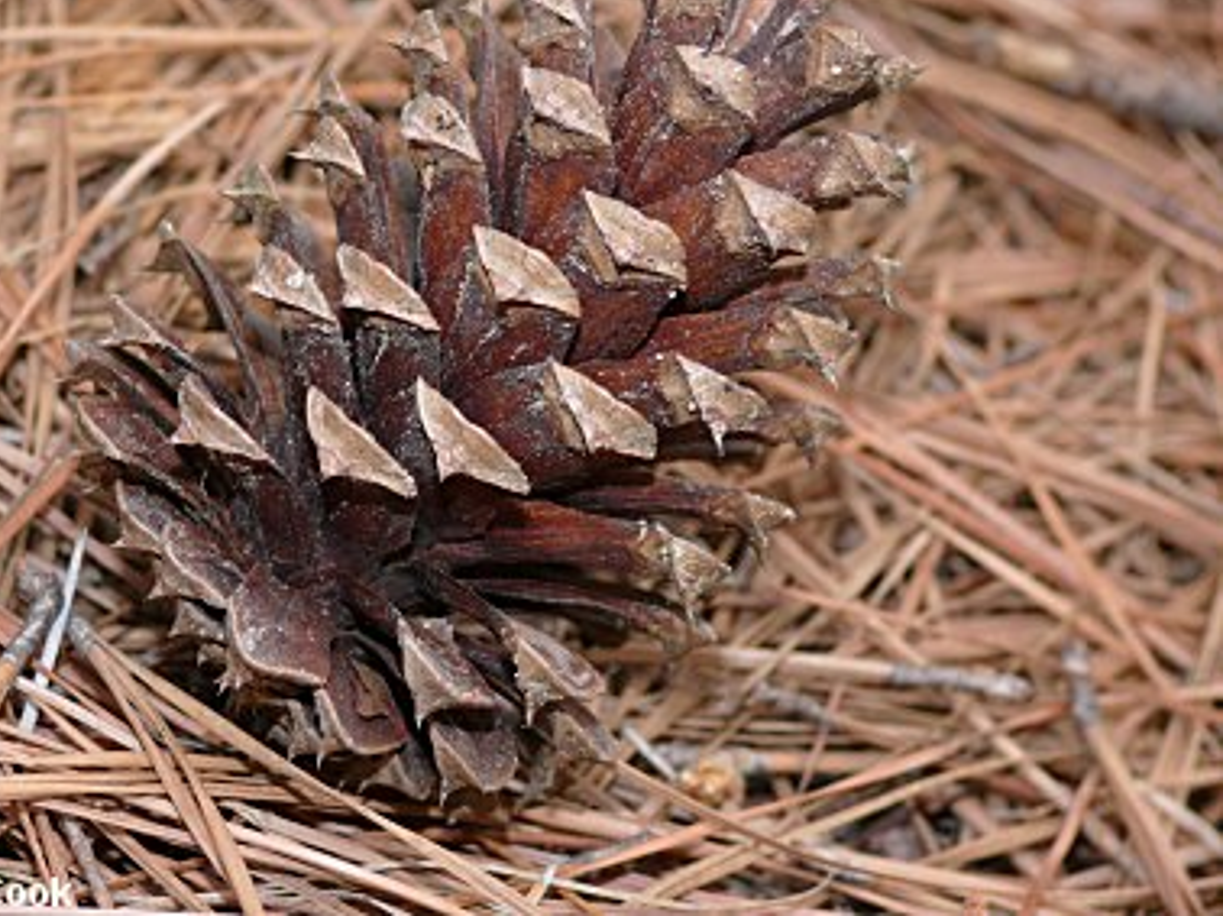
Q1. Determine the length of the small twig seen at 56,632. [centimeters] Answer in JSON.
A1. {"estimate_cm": 2.0}

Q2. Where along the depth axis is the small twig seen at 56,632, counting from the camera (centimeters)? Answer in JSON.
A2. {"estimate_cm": 25.1}

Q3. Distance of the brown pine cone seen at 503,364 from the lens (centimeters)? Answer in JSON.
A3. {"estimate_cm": 24.1}

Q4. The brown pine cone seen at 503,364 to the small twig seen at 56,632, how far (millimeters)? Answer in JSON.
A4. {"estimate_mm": 51}

